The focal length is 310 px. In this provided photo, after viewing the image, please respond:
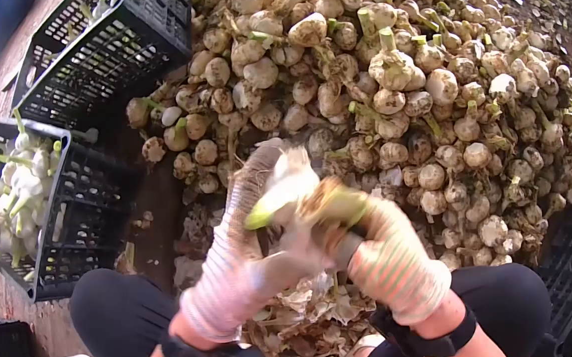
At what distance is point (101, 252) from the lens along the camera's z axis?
54.2 centimetres

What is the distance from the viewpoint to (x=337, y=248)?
225 mm

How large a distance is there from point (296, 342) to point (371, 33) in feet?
1.991

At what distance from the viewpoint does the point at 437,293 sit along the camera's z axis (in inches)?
7.78

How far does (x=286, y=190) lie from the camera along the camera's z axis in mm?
245

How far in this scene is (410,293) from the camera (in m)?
0.200

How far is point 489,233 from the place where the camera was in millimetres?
494

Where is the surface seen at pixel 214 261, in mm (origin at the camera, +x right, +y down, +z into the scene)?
(-57, 62, 228)

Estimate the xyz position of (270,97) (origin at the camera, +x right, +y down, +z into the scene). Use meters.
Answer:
(-0.032, -0.157, 0.578)

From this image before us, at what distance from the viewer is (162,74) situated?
0.604m

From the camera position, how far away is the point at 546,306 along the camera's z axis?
0.730 feet

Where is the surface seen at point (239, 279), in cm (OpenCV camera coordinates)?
(-3.4, 7.0, 20.8)

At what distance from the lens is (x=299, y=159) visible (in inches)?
9.86

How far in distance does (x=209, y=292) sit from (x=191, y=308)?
0.89 inches
